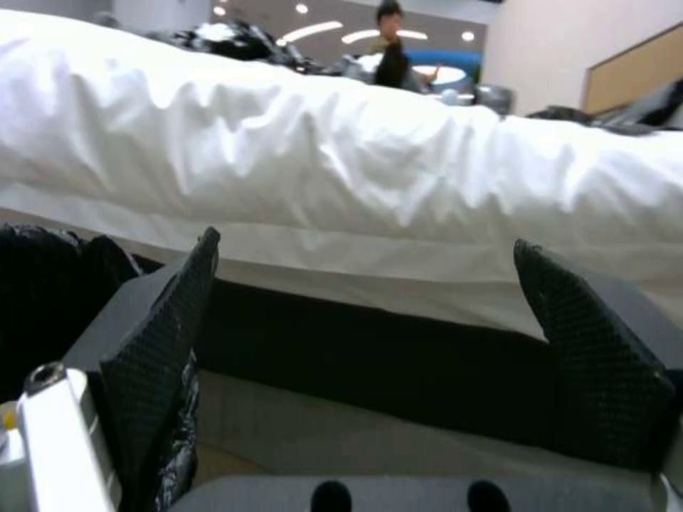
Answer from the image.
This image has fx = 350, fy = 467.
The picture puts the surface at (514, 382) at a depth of 47 cm.
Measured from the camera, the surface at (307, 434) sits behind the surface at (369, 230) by 15 cm.
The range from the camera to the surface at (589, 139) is 44 cm.
